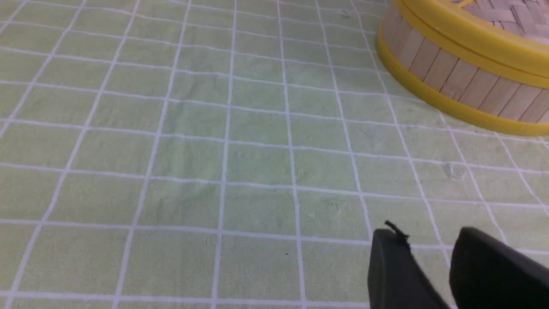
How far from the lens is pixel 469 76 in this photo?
33.0 cm

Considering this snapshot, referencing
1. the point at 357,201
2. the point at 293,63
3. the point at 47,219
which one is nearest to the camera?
the point at 47,219

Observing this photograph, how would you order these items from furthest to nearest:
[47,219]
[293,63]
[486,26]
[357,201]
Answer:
[293,63] → [486,26] → [357,201] → [47,219]

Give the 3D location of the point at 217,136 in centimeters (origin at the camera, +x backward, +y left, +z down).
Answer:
(-27.9, 4.3, -1.6)

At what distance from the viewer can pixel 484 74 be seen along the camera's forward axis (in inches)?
12.72

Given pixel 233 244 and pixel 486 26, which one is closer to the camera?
pixel 233 244

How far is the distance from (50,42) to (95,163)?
141 mm

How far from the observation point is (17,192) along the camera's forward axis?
0.22 metres

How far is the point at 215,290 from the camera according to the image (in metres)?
0.20

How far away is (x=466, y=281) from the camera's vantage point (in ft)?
0.34

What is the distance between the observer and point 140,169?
0.25 meters

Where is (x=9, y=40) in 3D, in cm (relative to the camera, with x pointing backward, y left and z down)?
(-30.8, 21.2, -9.4)

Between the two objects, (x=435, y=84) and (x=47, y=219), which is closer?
(x=47, y=219)

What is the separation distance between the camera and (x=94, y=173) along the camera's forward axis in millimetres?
237

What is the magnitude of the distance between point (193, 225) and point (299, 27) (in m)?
0.27

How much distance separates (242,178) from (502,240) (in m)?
0.18

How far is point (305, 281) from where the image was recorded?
215 mm

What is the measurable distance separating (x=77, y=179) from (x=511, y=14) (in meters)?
0.38

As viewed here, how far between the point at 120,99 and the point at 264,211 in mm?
139

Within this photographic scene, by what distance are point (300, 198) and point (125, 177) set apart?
11.1cm

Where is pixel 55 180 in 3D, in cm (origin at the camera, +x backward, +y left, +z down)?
(-22.8, 12.9, 1.2)

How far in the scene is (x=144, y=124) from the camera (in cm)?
27.4

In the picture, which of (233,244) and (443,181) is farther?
(443,181)
